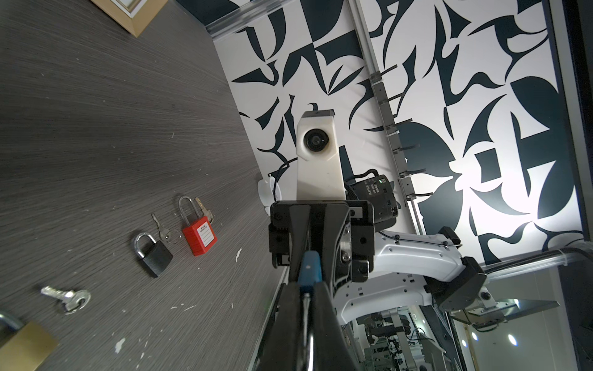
Query: If I want the fingers aimed exactly at the silver key seen at [75, 299], how do I shift them without going forward? Round it. Don't use digits.
Result: twenty centimetres left, then eight centimetres down
Query: how far do I still have to push forward to be even with the silver key seen at [75, 299]
Round it. Don't use digits.
Result: six centimetres
Query: Do you need to move left to be aligned with the black padlock seen at [157, 258]? Yes or no?
Result: yes
Query: how far till the fingertips are even with the black padlock seen at [157, 258]
Round it. Don't use digits.
Result: thirteen centimetres
